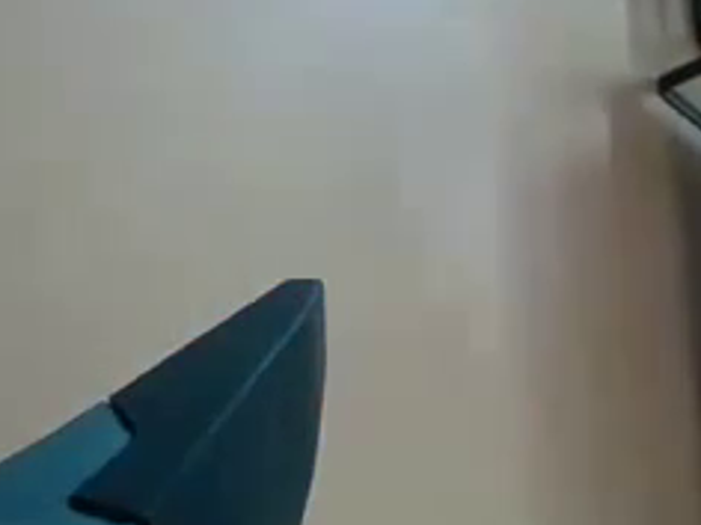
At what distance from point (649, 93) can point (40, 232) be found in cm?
36.2

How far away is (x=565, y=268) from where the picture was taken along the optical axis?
39.6cm

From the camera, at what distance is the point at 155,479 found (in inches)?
2.63

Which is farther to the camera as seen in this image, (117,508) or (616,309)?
(616,309)

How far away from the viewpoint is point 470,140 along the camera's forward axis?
37.3cm

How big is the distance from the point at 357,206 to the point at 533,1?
18.0 centimetres

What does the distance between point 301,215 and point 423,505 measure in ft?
0.32

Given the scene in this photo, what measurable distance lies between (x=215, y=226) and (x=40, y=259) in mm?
53

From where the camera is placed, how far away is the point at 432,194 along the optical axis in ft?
1.14

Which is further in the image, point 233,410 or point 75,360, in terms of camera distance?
point 75,360

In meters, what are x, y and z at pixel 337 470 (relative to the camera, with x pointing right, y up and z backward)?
(-0.003, -0.058, -0.284)

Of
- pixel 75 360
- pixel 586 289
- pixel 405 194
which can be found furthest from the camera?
pixel 586 289

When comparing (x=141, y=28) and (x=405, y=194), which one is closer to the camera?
(x=141, y=28)

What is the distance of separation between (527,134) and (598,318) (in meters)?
0.08

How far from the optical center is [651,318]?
0.43 m

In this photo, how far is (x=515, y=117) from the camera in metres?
0.40

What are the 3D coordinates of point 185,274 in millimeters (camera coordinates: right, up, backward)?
(-43, -3, -266)

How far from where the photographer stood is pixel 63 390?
23.5 cm

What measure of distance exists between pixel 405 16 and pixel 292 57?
2.73 inches

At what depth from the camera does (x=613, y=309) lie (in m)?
0.41

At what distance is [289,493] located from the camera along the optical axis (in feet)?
0.30

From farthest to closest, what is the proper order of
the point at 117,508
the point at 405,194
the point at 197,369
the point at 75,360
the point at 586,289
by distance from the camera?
the point at 586,289 → the point at 405,194 → the point at 75,360 → the point at 197,369 → the point at 117,508

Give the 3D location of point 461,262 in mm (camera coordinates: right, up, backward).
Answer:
(41, 0, -348)
